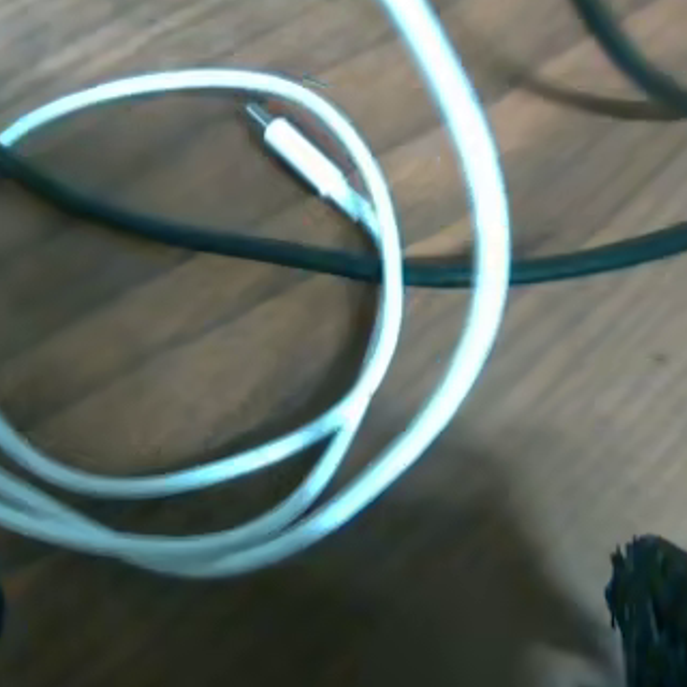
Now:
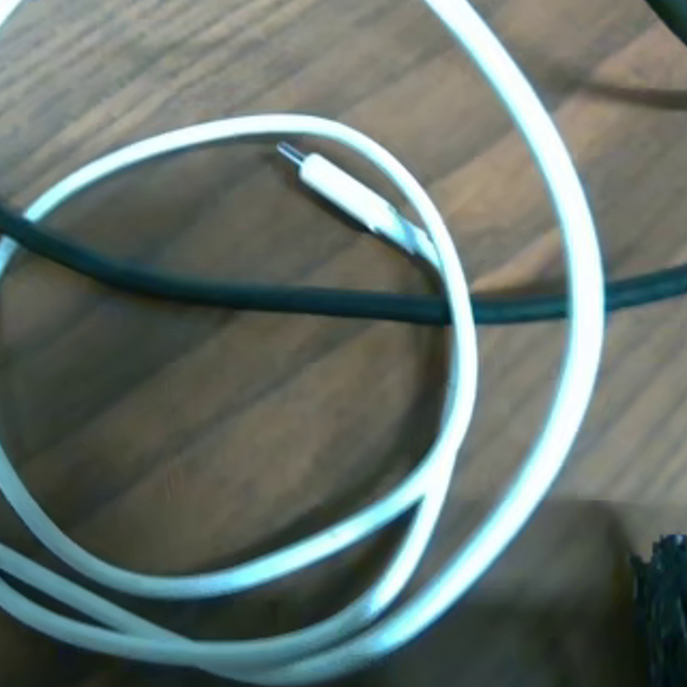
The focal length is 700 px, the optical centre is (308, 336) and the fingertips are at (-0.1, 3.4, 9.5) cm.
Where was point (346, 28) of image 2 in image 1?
out of view
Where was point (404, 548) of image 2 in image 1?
[317, 469]
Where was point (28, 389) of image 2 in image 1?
out of view
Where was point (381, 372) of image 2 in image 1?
[318, 320]
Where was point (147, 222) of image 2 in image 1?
[115, 158]
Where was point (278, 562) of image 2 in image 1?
[210, 473]
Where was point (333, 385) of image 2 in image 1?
[275, 327]
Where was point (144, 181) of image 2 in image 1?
[116, 119]
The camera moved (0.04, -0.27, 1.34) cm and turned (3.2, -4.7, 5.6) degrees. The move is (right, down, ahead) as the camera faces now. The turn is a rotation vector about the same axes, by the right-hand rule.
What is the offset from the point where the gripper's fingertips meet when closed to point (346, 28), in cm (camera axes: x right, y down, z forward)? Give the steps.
Match in image 1: out of view, so can't triangulate
Depth ≈ 15.1 cm
Right of the camera = (x - centre x) × depth / focal length = (346 - 308) × 15.1 / 700 = 0.8 cm
Down from the camera = (y - centre y) × depth / focal length = (28 - 336) × 15.1 / 700 = -6.6 cm
Offset = (right, down, depth) - fingertips = (0.8, -6.6, 15.1) - (-0.1, 3.4, 9.5) = (0.9, -10.0, 5.6) cm
Between the fingers? no
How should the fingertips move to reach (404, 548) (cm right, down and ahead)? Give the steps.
Match in image 1: (317, 469)
Lens distortion: small
Without the rotation = (317, 469) rotated by (-3.2, 4.7, -5.6) degrees = (390, 506)
Disparity in y = 506 - 548 = -42 px
Pixels from centre = 506 - 336 = 170 px
Depth = (focal length × move down - pixels from centre × move ahead) / disparity = (700 × (-0.27) - 170 × 1.34) / (-42) = (-189 - 227.8) / (-42) = -416.8 / (-42) = 9.9 cm
Right of the camera = (x - centre x) × depth / focal length = (404 - 308) × 9.9 / 700 = 1.4 cm
Down from the camera = (y - centre y) × depth / focal length = (548 - 336) × 9.9 / 700 = 3.0 cm
Offset = (right, down, depth) - fingertips = (1.4, 3.0, 9.9) - (-0.1, 3.4, 9.5) = (1.5, -0.4, 0.4) cm
Between the fingers? maybe
